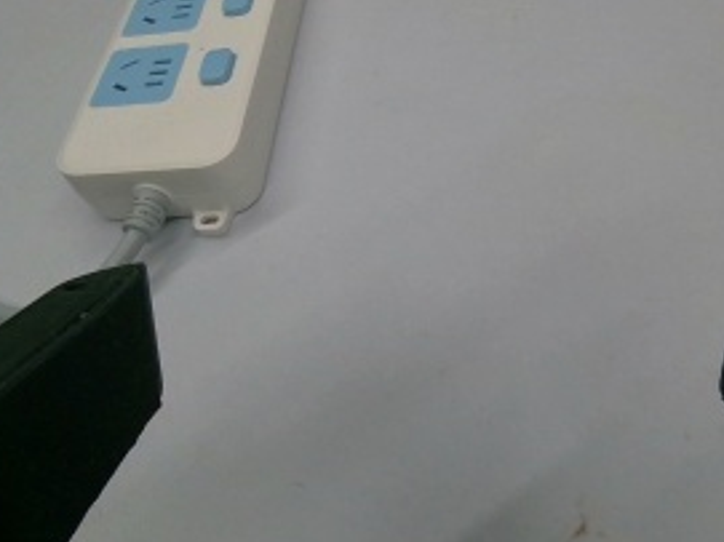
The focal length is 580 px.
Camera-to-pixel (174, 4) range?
0.255 metres
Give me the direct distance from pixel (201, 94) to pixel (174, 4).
0.065 metres
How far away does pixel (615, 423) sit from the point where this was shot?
0.156 metres
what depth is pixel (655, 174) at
0.196 metres
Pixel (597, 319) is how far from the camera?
0.173 metres
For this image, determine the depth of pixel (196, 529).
0.164 metres
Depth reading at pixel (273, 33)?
0.242 metres
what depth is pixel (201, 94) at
0.219 metres
